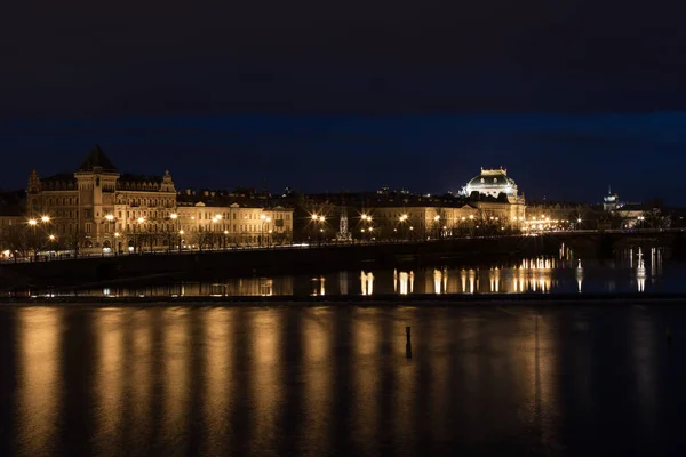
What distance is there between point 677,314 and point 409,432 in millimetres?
20339

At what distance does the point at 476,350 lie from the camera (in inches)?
1067

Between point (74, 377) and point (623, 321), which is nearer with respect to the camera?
point (74, 377)

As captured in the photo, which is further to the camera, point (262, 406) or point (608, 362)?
point (608, 362)

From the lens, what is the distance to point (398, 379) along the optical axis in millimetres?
22828

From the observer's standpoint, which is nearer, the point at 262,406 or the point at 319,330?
the point at 262,406

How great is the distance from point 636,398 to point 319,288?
149 ft

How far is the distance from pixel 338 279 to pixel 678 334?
47843 millimetres

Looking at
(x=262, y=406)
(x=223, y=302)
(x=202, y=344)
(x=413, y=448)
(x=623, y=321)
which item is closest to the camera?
(x=413, y=448)

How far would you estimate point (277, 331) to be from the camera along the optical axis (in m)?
30.9

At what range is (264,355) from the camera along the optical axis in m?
26.2

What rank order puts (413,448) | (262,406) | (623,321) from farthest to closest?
(623,321)
(262,406)
(413,448)

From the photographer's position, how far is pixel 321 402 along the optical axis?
67.3 ft

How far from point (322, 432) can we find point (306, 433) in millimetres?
321

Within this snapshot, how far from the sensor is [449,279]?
7569 cm

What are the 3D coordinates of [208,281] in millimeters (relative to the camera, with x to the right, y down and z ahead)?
(-10552, 4176, 72312)

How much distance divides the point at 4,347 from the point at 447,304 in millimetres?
17866

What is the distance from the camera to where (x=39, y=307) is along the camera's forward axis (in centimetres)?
3844

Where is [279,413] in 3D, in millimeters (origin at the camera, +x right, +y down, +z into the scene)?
(-1352, 3933, 19609)

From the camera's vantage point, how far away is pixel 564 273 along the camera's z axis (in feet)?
260

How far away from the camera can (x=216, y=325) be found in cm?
3278

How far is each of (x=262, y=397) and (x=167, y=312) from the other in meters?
16.7

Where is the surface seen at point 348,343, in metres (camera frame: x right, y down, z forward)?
(0.16, 3.55, 28.41)
